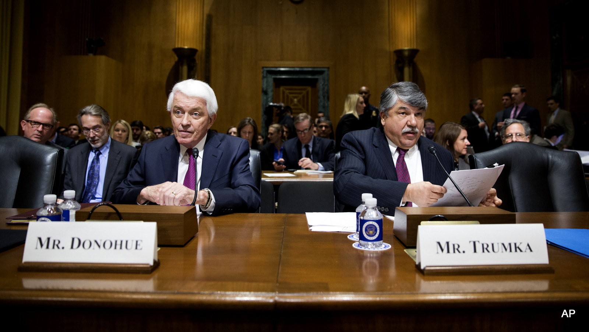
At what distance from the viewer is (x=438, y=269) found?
0.81 meters

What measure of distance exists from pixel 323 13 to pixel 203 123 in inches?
246

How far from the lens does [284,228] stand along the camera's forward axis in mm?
1276

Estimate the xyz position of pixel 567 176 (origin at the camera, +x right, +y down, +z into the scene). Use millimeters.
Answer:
(1282, 48, 1769)

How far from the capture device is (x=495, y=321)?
71 cm

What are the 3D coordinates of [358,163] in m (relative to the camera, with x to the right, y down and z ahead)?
(0.31, -0.01, 1.82)

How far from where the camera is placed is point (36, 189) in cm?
172

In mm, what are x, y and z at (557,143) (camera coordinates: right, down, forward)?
(3700, -315, 5297)

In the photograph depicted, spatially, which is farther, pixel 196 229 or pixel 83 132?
pixel 83 132

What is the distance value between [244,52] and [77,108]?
3.17 meters

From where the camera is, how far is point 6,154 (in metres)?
1.72

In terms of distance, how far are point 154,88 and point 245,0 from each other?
246 cm

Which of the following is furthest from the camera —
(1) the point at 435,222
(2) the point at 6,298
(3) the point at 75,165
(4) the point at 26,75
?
(4) the point at 26,75

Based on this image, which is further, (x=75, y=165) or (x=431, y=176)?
(x=75, y=165)

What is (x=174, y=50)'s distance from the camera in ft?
22.9

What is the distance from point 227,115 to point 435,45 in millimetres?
4284

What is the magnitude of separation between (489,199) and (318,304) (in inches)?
42.3

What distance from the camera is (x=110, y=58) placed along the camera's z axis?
23.2 feet

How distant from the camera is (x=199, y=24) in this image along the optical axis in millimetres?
7055

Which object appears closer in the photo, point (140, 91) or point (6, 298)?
point (6, 298)

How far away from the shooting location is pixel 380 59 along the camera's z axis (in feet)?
24.1

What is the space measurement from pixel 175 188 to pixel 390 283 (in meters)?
0.89

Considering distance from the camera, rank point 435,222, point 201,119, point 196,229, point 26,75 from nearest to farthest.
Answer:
point 435,222
point 196,229
point 201,119
point 26,75
